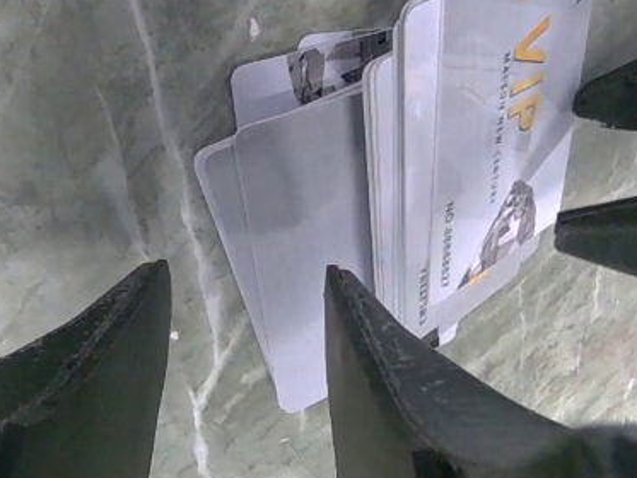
- the point at (246, 130) depth value: 150 mm.
- the point at (16, 52) depth value: 124 mm.
- the point at (279, 405) depth value: 202 mm.
